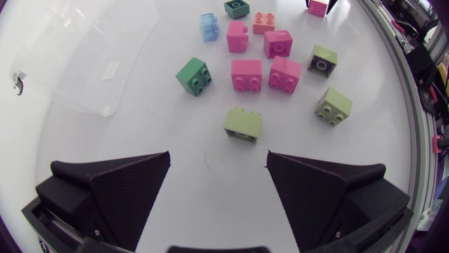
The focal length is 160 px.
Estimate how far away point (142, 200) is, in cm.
6.6
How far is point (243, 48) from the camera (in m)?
0.194
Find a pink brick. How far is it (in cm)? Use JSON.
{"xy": [285, 69], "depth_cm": 14.5}
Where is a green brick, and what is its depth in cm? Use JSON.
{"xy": [193, 77], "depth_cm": 16.5}
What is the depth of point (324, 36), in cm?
19.0
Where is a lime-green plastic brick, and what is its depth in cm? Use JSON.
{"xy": [334, 106], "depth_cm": 12.2}
